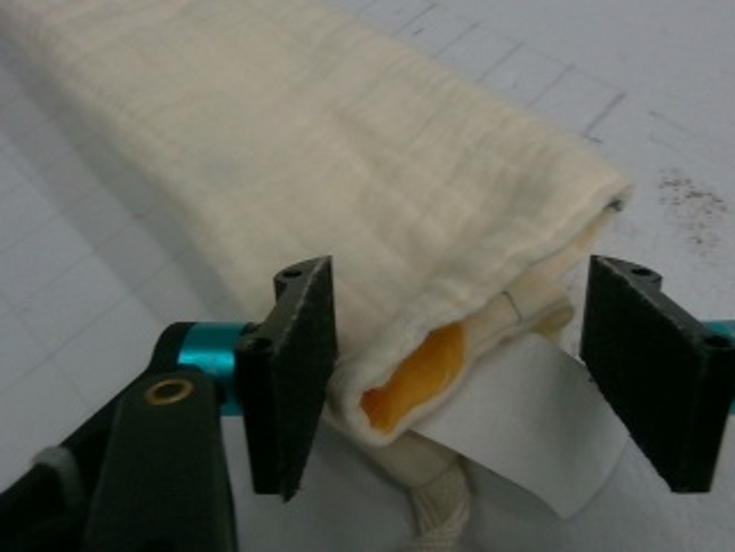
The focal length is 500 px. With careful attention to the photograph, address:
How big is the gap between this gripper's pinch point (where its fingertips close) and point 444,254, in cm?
1.4

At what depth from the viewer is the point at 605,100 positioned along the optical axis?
0.15 meters

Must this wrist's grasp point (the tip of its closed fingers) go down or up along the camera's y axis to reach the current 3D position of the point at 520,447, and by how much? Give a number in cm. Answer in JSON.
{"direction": "down", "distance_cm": 2.8}

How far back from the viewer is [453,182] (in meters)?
0.11

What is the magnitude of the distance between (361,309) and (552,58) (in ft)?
0.39

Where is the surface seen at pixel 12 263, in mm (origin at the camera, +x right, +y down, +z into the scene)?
(-95, -3, 141)

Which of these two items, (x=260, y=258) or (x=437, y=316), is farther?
(x=260, y=258)

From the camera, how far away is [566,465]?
9.8cm

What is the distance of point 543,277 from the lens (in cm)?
9.6

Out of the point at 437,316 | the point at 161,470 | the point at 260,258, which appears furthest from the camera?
the point at 260,258

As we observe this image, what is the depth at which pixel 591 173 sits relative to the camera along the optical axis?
3.77 inches

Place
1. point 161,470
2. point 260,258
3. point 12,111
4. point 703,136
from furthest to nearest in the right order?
point 12,111 → point 703,136 → point 260,258 → point 161,470

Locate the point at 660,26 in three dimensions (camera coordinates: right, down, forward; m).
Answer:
(0.103, -0.088, 0.166)

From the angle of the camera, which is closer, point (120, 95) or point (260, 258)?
point (260, 258)

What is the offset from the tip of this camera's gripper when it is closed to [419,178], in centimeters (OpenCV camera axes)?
(-0.6, -2.9, 0.6)

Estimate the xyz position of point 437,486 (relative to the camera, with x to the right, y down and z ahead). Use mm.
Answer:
(14, 42, 98)

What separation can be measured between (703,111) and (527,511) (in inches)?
5.11

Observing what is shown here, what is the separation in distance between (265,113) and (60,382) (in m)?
0.09

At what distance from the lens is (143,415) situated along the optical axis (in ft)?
0.19

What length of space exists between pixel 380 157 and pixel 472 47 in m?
0.07

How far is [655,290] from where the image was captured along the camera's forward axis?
2.95 inches

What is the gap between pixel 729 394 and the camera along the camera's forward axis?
6.1cm

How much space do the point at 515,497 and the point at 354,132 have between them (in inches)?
3.76

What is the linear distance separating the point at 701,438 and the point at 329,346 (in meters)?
0.06

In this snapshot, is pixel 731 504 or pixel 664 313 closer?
pixel 664 313

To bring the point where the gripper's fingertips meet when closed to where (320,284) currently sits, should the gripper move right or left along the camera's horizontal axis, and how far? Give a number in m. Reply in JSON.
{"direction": "left", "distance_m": 0.026}

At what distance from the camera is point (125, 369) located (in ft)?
0.40
